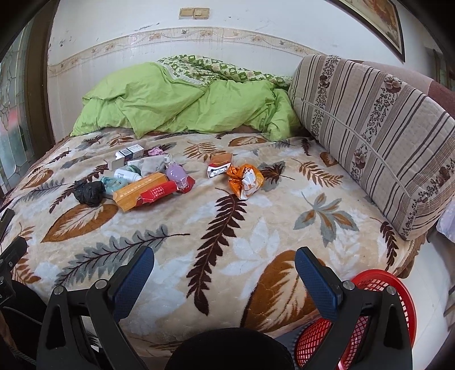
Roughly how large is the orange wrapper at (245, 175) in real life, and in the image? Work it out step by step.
Real span: about 6.2 cm
Edge pixels: (232, 188), (255, 167)
Span in pixels = sqrt((255 - 232)^2 + (188 - 167)^2) = 31 px
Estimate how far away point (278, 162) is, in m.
0.476
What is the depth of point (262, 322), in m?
0.172
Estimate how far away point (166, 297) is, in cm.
17.8
